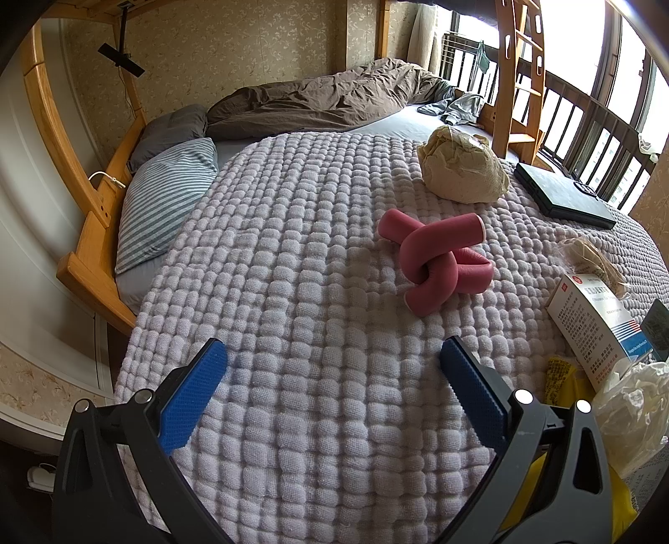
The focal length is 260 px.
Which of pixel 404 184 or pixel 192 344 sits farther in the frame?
pixel 404 184

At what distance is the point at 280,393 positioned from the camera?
0.097 m

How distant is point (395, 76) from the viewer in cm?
138.1

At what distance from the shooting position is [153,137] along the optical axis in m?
1.002

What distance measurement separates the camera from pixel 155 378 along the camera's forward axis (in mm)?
96

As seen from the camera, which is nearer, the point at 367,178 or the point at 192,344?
the point at 192,344

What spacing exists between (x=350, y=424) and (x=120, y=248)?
81.1 cm

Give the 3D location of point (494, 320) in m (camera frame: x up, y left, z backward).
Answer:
(-0.024, -0.085, -0.113)

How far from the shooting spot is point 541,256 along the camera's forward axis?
0.137 m

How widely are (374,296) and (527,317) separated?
0.091 m

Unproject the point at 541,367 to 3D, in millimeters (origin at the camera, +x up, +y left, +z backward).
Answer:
(-50, -112, -95)

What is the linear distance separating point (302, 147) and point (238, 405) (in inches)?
8.09

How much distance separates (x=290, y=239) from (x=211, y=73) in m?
2.072

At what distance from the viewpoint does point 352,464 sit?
0.262 feet

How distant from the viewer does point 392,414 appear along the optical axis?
9.1cm

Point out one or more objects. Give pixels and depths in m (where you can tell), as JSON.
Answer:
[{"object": "crinkled clear plastic wrapper", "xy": [631, 414]}, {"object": "lilac quilted blanket", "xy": [293, 293], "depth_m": 0.125}, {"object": "white printed carton", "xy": [594, 322]}, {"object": "crumpled beige paper ball", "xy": [462, 168], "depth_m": 0.146}, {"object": "knotted pink foam tube", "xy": [435, 260], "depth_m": 0.105}]

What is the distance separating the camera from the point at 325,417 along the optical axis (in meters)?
0.092

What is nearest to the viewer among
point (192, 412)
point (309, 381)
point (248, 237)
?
point (192, 412)
